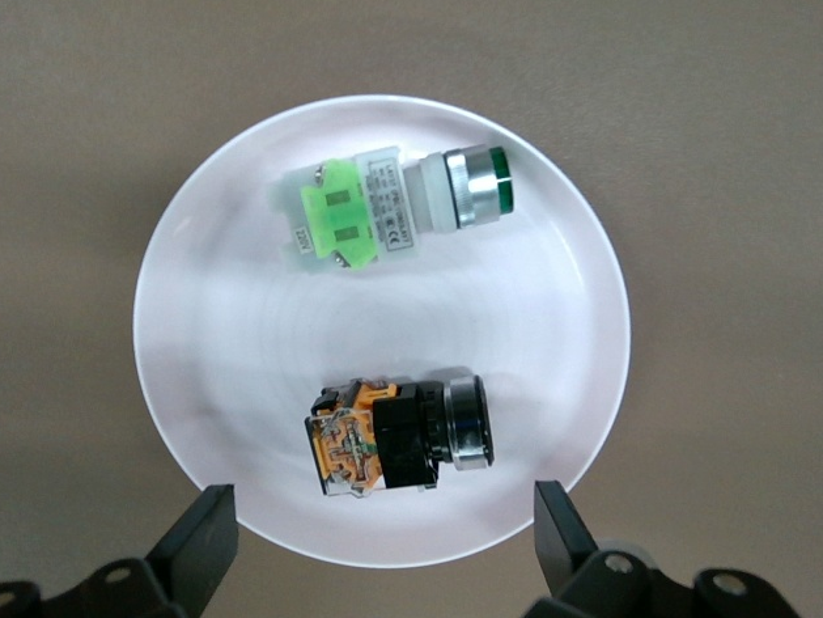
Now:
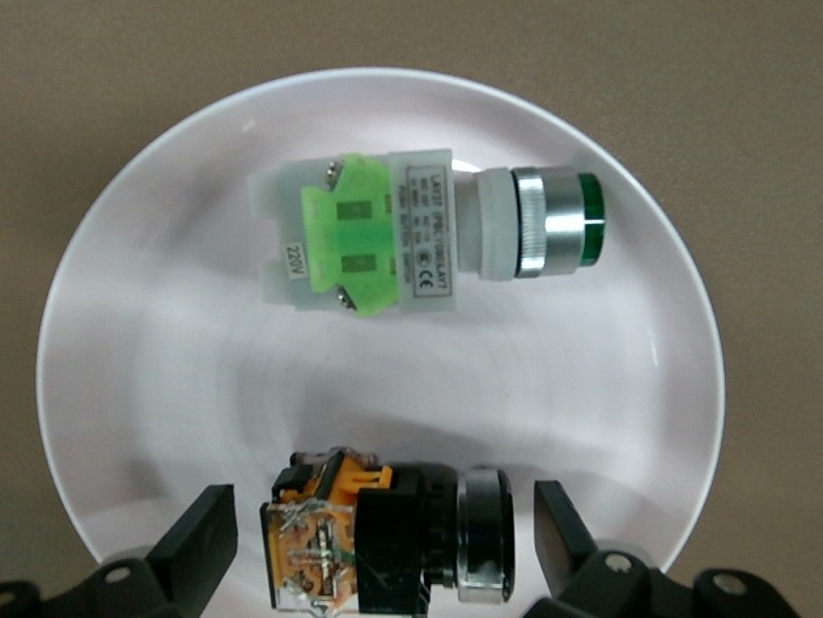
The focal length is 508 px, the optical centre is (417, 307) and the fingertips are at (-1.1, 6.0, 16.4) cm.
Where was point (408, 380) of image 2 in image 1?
[399, 318]
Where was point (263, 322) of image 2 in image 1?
[287, 289]
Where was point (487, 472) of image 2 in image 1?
[465, 378]
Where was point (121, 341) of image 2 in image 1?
[187, 321]
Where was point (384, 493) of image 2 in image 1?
[391, 399]
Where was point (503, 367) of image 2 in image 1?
[466, 299]
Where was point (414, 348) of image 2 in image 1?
[398, 294]
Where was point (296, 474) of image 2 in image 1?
[327, 398]
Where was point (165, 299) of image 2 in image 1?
[215, 284]
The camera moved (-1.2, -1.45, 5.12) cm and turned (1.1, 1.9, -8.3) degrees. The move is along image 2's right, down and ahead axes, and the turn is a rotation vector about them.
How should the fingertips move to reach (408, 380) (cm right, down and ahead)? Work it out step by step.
Match in image 1: (399, 318)
Lens distortion: small
Corrected for the turn = (399, 318) rotated by (-1.1, -1.9, 8.3) degrees = (380, 324)
Parallax in y = 324 - 380 = -56 px
Pixels from centre = 324 - 307 = 17 px
Depth = (focal length · move down - pixels from centre · move ahead) / parallax = (508 · (-1.45) - 17 · 5.12) / (-56) = (-736.6 - 87.04) / (-56) = -823.64 / (-56) = 14.7 cm
Right of the camera = (x - centre x) · depth / focal length = (408 - 417) · 14.7 / 508 = -0.3 cm
Down from the camera = (y - centre y) · depth / focal length = (380 - 307) · 14.7 / 508 = 2.1 cm
From the fingertips = (right, down, depth) - fingertips = (-0.3, 2.1, 14.7) - (-1.1, 6.0, 16.4) = (0.8, -3.9, -1.7) cm
If I closed now, would that point be between the fingertips? no
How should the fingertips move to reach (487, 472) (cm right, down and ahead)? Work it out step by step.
Match in image 1: (465, 378)
Lens distortion: small
Corrected for the turn = (465, 378) rotated by (-1.1, -1.9, 8.3) degrees = (437, 393)
Parallax in y = 393 - 472 = -79 px
Pixels from centre = 393 - 307 = 86 px
Depth = (focal length · move down - pixels from centre · move ahead) / parallax = (508 · (-1.45) - 86 · 5.12) / (-79) = (-736.6 - 440.32) / (-79) = -1176.92 / (-79) = 14.9 cm
Right of the camera = (x - centre x) · depth / focal length = (487 - 417) · 14.9 / 508 = 2.1 cm
Down from the camera = (y - centre y) · depth / focal length = (472 - 307) · 14.9 / 508 = 4.8 cm
From the fingertips = (right, down, depth) - fingertips = (2.1, 4.8, 14.9) - (-1.1, 6.0, 16.4) = (3.2, -1.2, -1.5) cm
If I closed now, would that point be between the fingertips? maybe
